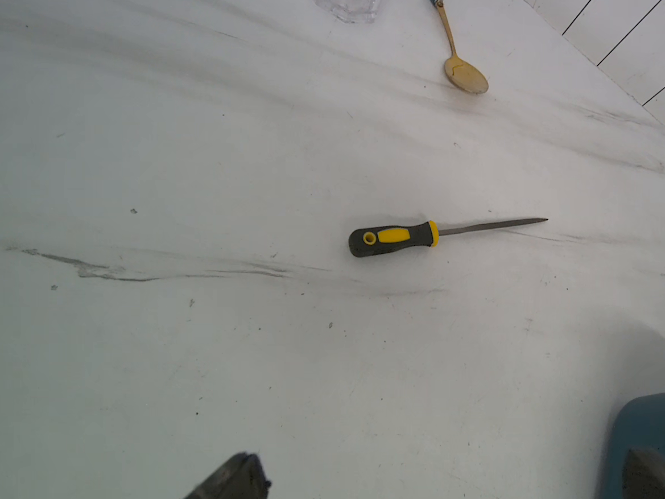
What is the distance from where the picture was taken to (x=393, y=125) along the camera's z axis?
0.949 ft

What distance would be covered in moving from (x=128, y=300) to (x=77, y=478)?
0.072 m

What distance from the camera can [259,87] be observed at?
27.4 centimetres

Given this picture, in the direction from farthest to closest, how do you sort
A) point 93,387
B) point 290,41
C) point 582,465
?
1. point 290,41
2. point 582,465
3. point 93,387

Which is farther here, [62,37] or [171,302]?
[62,37]

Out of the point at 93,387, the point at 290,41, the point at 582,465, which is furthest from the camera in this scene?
the point at 290,41

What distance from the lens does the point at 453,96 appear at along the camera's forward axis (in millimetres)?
315

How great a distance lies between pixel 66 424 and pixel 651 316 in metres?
0.402

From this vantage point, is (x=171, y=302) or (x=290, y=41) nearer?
(x=171, y=302)

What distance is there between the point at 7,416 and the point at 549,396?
0.937 ft

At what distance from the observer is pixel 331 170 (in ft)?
0.872

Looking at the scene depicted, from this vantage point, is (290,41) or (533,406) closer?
(533,406)

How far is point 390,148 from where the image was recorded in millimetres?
282

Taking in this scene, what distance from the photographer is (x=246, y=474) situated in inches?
3.86

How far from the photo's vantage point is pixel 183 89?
10.33 inches

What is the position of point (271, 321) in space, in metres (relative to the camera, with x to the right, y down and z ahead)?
(-0.030, 0.037, 0.227)

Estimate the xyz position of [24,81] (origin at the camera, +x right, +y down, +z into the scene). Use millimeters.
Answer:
(-152, -81, 245)

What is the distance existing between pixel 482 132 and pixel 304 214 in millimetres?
172

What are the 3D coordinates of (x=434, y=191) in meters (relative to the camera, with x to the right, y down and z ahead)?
(0.078, -0.041, 0.278)

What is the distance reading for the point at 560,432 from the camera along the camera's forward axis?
0.235 metres

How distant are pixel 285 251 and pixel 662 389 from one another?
0.316m

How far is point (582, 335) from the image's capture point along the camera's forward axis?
264mm

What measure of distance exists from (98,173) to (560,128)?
1.191ft
